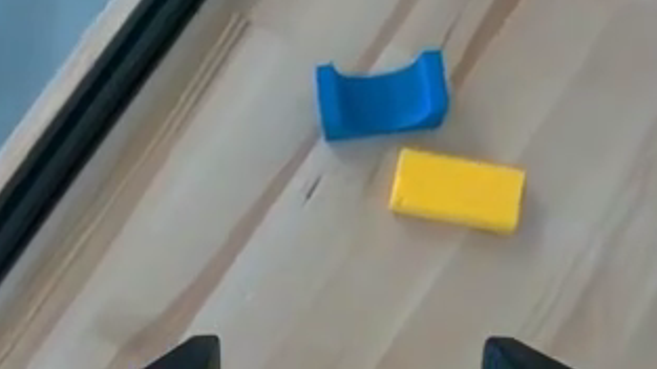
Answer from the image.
If you covered the right half of this photo with your hand, would most of the yellow block located at (456, 191) still be visible?
No
If you read the photo like a line of English text, does the yellow block located at (456, 191) come after or before the middle?
After
